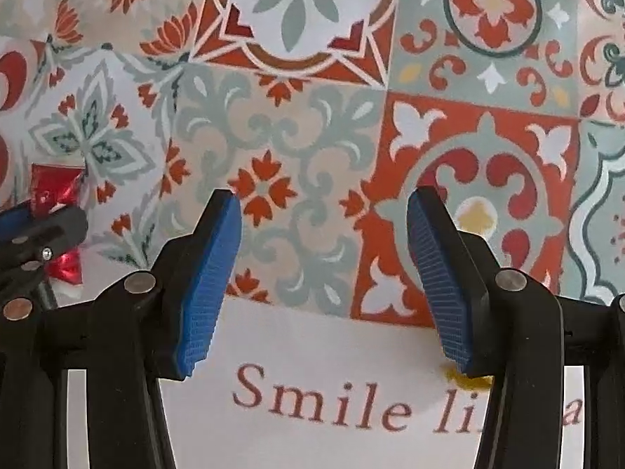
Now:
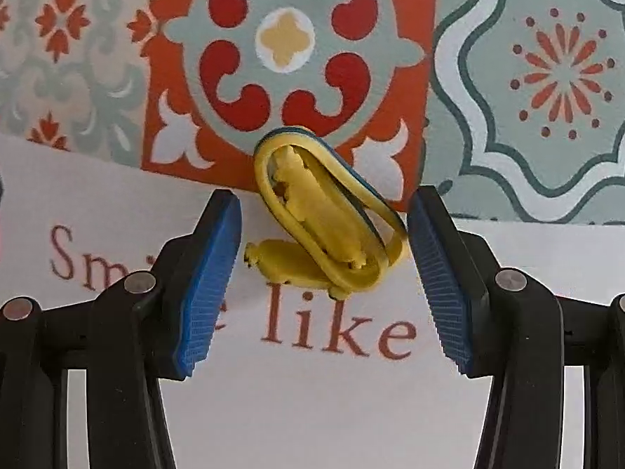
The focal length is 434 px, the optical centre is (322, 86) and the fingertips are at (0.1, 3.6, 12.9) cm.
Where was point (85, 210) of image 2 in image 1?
[282, 351]
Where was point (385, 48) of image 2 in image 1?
[540, 224]
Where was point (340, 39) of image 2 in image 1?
[513, 220]
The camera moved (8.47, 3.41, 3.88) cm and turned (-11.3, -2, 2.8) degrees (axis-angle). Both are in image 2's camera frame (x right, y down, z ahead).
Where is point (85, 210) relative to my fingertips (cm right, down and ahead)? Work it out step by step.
In image 1: (282, 351)
Lens distortion: too large to triangulate
Estimated depth ≈ 14.3 cm
Right of the camera ≈ -9.0 cm
Down from the camera ≈ 4.7 cm
Offset = (right, down, depth) − fingertips = (-9.0, 4.7, 14.3) − (0.1, 3.6, 12.9) = (-9.1, 1.1, 1.4) cm
Would the fingertips close on that exact spot? no
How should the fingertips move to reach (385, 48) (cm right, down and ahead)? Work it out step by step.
In image 1: (540, 224)
Lens distortion: too large to triangulate
Estimated depth ≈ 13.2 cm
Right of the camera = (x − centre x) × depth / focal length = (385 − 322) × 13.2 / 434 = 1.9 cm
Down from the camera = (y − centre y) × depth / focal length = (48 − 86) × 13.2 / 434 = -1.2 cm
Offset = (right, down, depth) − fingertips = (1.9, -1.2, 13.2) − (0.1, 3.6, 12.9) = (1.8, -4.8, 0.3) cm
Would the fingertips close on that exact spot? no
